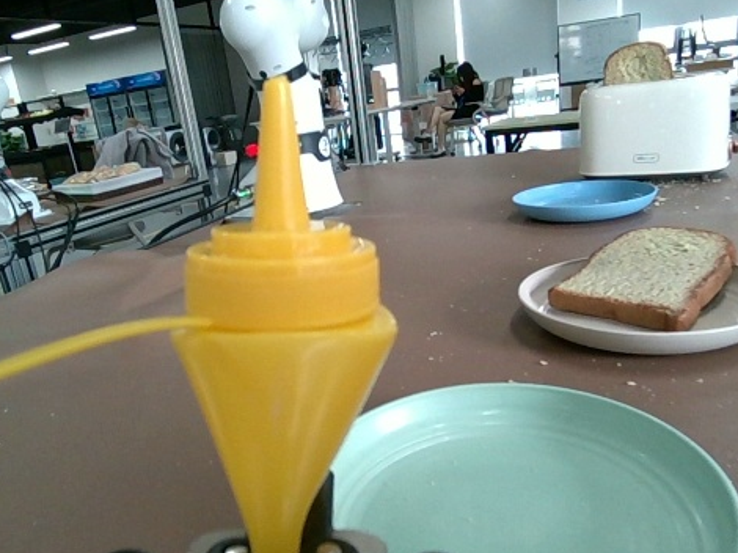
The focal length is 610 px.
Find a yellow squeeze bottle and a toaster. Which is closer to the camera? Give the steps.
Yellow squeeze bottle: at (283, 362), depth ≈ 10.7 cm
Toaster: at (653, 126), depth ≈ 97.6 cm
Comparison: 10.7 < 97.6
Closer: yellow squeeze bottle
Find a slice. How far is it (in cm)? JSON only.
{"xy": [644, 272], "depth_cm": 51.7}
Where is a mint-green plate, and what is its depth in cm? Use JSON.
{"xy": [540, 512], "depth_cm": 29.3}
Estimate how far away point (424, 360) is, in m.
0.48
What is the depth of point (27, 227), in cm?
153.3
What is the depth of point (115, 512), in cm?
34.6
